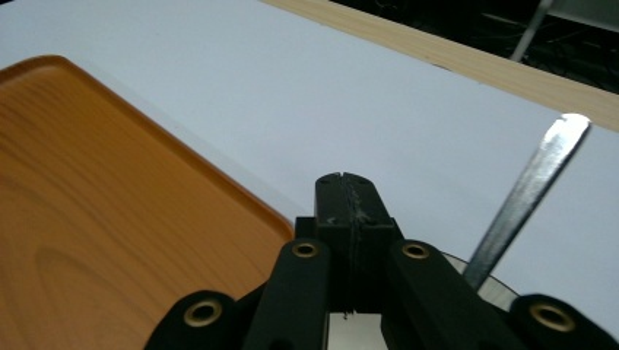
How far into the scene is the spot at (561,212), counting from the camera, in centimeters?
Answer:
It's 22.3 cm away.
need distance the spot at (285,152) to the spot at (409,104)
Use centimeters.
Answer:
approx 12.6 cm
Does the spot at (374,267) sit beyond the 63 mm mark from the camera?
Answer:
yes
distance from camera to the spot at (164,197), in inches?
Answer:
I'd estimate 9.2 in.
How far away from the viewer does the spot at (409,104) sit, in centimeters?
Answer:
29.4 cm.
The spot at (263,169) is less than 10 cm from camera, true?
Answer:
no
